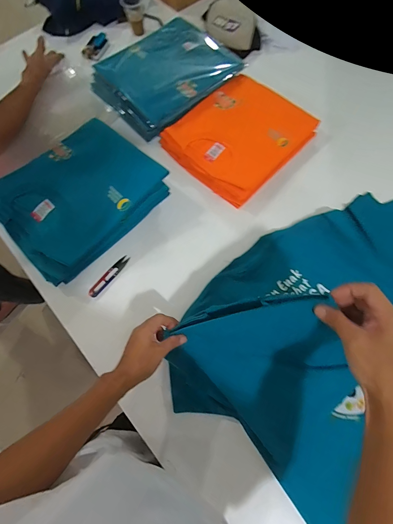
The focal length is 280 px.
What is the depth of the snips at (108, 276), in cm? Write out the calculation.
Edges: (128, 256), (90, 296)
True size ~ 12.7 cm
Size in the image = sqrt((128 - 90)**2 + (296 - 256)**2) = 55 px
Distance = focal length * true size / size in the image = 280 * 12.7 / 55 = 64.7 cm
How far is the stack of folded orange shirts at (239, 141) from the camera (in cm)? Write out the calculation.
Edges: (195, 178), (281, 95)
True size ~ 31.6 cm
Size in the image = sqrt((281 - 195)**2 + (178 - 95)**2) = 120 px
Distance = focal length * true size / size in the image = 280 * 31.6 / 120 = 73.7 cm
